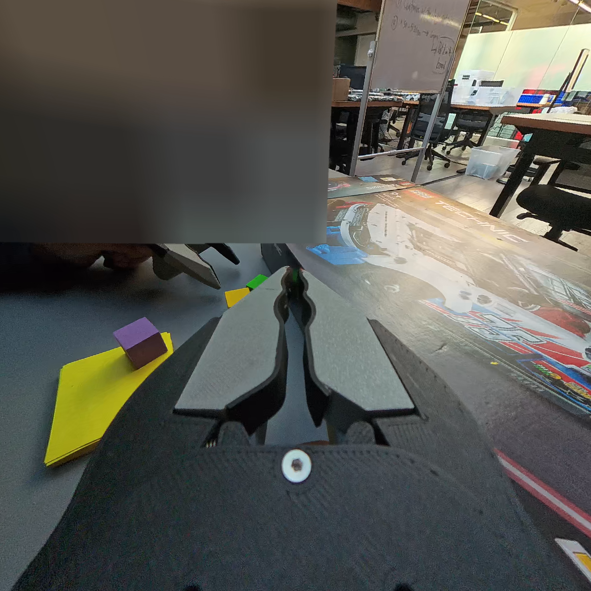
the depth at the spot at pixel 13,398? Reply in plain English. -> Roughly 18.6 cm.
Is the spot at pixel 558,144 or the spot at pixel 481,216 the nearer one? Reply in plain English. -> The spot at pixel 481,216 is closer.
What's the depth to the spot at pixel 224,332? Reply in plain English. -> Somewhere near 8.9 cm.
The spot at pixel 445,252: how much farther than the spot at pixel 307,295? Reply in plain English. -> Depth difference is 13.1 cm.
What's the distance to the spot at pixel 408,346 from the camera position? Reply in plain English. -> Estimated at 15.0 cm.
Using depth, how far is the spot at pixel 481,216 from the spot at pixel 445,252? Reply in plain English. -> Looks like 11.5 cm.
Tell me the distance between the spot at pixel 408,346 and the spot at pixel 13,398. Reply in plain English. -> approx 28.6 cm
